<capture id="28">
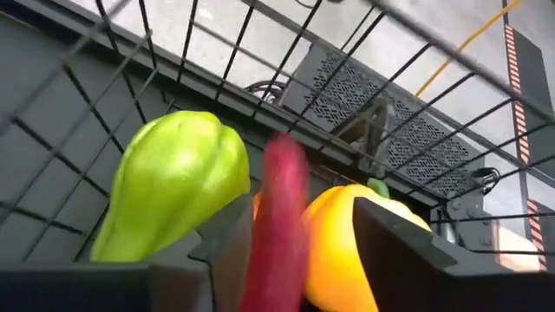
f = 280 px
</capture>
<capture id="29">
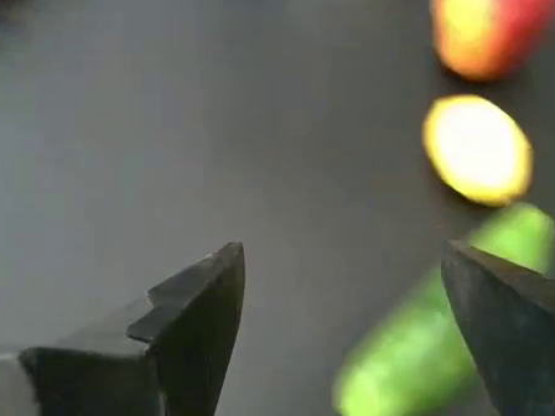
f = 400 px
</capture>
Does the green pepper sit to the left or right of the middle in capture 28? left
